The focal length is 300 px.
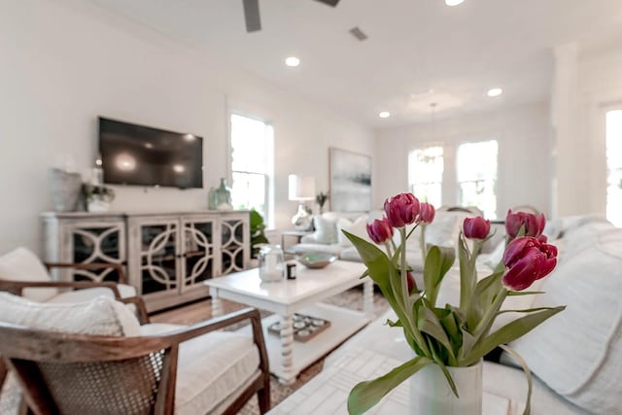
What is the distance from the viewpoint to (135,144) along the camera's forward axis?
9.72ft

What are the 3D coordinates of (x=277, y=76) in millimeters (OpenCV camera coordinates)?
(-470, -1840, 4230)

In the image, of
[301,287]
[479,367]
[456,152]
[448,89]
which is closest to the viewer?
[479,367]

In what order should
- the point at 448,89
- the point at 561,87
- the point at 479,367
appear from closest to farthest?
1. the point at 479,367
2. the point at 561,87
3. the point at 448,89

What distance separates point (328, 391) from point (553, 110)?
15.7 ft

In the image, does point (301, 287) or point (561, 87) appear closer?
point (301, 287)

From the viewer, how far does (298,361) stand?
5.89 feet

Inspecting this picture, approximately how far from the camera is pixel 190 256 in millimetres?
2994

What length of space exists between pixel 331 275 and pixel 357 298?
3.42 ft

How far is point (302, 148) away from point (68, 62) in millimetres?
3171

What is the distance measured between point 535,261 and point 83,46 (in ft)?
11.8

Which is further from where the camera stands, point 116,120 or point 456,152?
point 456,152

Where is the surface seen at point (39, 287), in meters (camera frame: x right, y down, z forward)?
(-1.54, 0.45, 1.71)

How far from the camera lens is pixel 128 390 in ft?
2.77

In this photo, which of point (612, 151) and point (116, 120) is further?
point (612, 151)

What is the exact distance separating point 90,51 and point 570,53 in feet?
16.5

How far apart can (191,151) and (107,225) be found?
1.30 metres

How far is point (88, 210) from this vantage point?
2518mm

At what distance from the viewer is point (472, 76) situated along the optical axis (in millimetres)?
4281

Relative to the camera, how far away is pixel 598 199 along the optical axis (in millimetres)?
3984

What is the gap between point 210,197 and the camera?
3580 mm

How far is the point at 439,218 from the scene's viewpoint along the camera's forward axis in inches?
138

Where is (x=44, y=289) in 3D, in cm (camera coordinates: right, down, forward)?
(-168, 51, 190)
